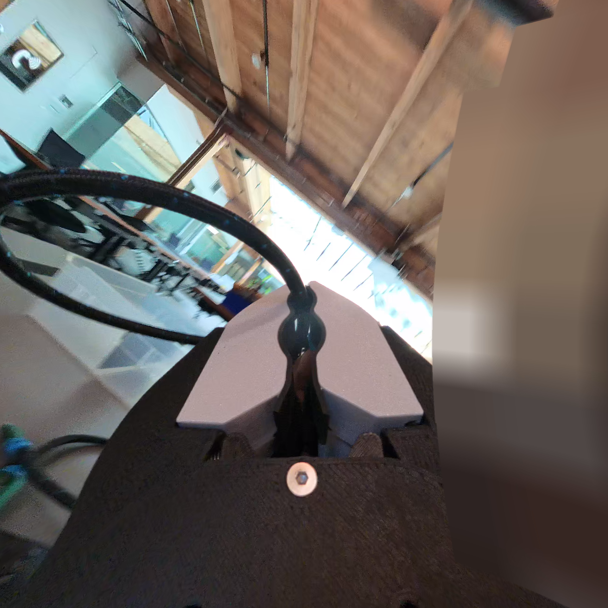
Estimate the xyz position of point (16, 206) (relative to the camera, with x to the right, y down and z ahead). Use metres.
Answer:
(-2.943, -1.000, 2.612)

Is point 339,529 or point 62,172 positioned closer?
point 339,529

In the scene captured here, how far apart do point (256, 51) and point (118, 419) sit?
15.069ft

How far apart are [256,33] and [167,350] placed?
172.06 inches

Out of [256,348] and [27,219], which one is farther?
[27,219]

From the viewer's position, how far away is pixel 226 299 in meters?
1.87

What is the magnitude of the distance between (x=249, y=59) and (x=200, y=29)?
0.88m

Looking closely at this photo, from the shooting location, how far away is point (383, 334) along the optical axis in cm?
9.1

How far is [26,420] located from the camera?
22.8 centimetres

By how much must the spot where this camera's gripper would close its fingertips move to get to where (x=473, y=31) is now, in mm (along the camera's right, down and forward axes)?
(1245, -1993, 1731)

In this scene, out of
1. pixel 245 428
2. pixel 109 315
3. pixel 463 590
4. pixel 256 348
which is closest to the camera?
pixel 463 590

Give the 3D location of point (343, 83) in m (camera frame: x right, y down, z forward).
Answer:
(0.445, -2.491, 2.882)

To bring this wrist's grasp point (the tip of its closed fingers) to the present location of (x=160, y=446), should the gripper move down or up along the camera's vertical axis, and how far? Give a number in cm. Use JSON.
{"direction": "down", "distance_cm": 4.2}

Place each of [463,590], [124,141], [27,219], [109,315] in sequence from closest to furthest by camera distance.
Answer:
[463,590], [109,315], [27,219], [124,141]

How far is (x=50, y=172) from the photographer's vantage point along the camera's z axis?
66mm

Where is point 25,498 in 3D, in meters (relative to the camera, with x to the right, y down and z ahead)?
(-0.195, 0.137, 0.179)

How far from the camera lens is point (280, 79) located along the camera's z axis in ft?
11.24

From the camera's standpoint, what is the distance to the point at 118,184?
0.07 m

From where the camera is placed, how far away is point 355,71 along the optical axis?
8.800 ft

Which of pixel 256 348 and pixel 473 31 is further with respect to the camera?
pixel 473 31

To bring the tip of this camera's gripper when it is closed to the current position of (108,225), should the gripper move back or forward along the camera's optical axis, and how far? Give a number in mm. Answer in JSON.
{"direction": "forward", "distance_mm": 2112}

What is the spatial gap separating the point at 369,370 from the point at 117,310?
1.270 ft

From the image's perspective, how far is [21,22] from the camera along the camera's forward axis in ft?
10.16

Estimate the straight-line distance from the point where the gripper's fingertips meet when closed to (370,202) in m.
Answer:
4.57

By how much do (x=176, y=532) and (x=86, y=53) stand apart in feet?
20.28

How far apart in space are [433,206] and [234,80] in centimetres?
350.5

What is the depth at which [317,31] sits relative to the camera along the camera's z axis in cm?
262.1
